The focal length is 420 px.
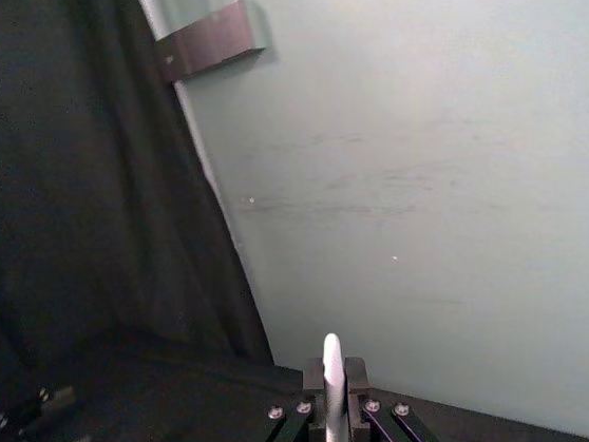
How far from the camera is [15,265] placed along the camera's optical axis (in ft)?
2.673

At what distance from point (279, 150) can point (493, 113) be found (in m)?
0.411

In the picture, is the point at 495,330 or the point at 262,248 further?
the point at 262,248

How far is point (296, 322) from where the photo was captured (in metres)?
1.023

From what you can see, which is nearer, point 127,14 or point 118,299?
point 127,14

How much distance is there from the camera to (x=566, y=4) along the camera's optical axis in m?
0.508

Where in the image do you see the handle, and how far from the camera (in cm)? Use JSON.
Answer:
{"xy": [331, 388], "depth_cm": 14.9}

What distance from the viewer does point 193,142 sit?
3.108 ft

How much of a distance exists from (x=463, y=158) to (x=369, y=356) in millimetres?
499

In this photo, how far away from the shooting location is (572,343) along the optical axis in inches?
26.44

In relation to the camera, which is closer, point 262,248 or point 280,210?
point 280,210

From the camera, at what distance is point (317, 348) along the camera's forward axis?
1016 mm

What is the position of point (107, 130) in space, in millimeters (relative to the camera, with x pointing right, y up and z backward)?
(-391, 190, -871)

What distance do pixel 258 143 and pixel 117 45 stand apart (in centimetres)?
35.0

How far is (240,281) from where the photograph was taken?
102.6 centimetres

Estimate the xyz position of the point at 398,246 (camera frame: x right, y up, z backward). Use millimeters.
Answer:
(197, -48, -783)

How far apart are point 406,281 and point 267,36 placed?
1.747ft

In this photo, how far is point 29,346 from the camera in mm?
847
